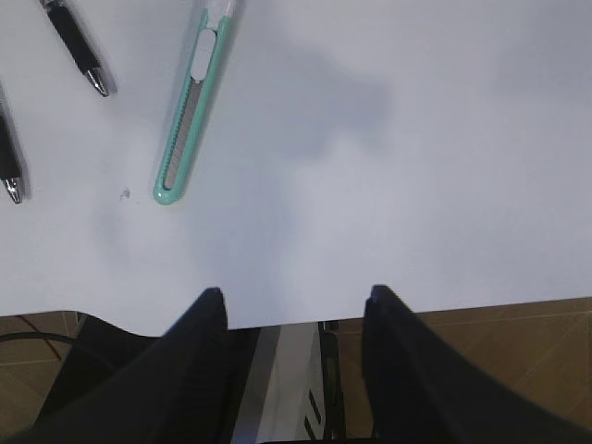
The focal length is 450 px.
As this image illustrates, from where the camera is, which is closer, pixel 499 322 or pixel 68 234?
pixel 68 234

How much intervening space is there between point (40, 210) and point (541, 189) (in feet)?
1.016

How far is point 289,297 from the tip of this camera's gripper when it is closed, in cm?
17.5

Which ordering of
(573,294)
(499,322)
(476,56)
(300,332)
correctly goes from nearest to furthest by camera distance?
(476,56) < (573,294) < (300,332) < (499,322)

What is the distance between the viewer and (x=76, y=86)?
0.277 metres

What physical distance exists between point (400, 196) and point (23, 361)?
4.473 feet

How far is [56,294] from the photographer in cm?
30.3

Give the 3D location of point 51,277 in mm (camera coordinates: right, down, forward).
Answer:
(-162, 48, 301)

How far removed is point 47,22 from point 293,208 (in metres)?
0.183

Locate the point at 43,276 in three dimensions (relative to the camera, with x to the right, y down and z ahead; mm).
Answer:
(-167, 47, 301)

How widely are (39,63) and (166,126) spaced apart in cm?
8.4

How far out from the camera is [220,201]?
284 millimetres

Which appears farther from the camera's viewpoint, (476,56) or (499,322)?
(499,322)

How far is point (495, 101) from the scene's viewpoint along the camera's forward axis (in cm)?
26.3

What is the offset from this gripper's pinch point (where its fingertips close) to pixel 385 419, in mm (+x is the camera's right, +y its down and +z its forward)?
(20, 22, -21)

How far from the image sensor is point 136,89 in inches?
10.83

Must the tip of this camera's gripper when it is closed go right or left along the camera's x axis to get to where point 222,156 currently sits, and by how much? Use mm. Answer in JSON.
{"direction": "left", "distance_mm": 45}

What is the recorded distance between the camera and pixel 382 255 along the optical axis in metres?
0.284

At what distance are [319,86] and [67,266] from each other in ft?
0.655

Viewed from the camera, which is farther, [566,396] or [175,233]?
[566,396]

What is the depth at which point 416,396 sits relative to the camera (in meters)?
0.078

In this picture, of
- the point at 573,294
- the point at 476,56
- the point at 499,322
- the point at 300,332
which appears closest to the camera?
the point at 476,56

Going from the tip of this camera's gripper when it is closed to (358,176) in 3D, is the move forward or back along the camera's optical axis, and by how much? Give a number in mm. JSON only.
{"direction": "forward", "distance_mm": 154}

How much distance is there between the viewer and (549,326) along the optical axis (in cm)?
121.5

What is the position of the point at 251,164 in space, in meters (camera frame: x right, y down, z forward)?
(-0.029, -0.025, 0.278)

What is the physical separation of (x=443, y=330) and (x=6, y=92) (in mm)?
1190

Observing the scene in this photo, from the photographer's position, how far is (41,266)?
0.300 metres
